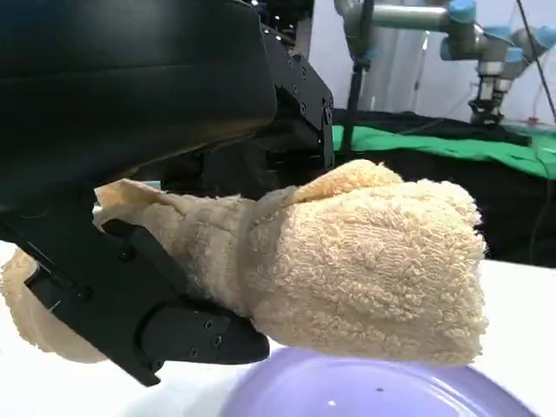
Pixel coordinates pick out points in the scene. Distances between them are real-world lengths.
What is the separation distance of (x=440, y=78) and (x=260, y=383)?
1496 mm

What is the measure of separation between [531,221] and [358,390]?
2.033ft

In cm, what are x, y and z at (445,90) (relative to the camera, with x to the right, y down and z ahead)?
(66.9, -49.2, 139.7)

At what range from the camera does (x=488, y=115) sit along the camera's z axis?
3.513ft

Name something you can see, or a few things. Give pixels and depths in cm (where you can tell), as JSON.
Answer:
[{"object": "towel", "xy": [347, 261]}, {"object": "plate", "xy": [382, 396], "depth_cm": 23.5}]

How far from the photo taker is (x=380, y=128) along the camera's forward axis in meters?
0.936

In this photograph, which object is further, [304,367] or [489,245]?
[489,245]

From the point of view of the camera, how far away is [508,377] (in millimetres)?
260

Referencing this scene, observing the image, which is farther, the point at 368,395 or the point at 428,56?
the point at 428,56

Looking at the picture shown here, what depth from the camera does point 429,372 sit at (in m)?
0.247

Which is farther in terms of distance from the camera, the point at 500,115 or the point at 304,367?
the point at 500,115

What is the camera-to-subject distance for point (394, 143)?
0.764 metres

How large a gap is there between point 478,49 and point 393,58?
526 millimetres

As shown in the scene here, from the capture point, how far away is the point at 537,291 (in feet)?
1.248

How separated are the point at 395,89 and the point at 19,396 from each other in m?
1.563

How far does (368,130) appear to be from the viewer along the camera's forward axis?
2.746ft

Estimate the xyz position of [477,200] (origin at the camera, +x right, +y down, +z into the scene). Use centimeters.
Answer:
(39.6, -2.0, 69.2)

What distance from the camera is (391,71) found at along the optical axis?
4.827 feet
